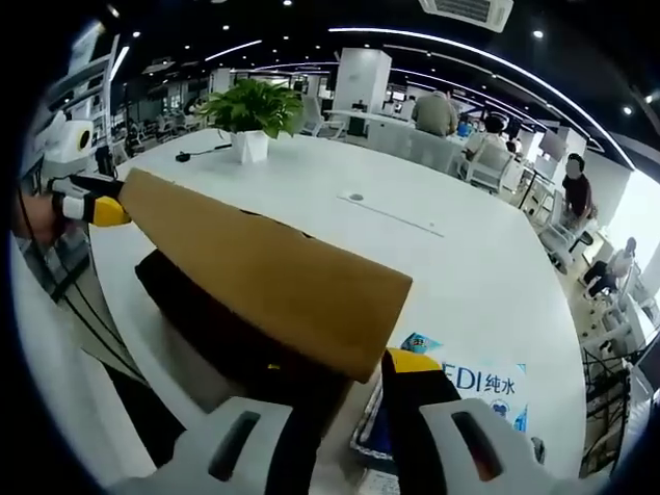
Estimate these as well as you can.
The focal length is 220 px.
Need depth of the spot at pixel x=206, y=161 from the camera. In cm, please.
76.6cm.
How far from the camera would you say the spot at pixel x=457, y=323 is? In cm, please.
29.5cm.
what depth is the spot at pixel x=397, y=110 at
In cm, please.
468.9cm.
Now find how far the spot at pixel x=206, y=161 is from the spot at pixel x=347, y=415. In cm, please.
95.7cm.
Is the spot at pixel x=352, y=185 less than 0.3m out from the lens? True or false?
False.
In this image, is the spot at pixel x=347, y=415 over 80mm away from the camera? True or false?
True.
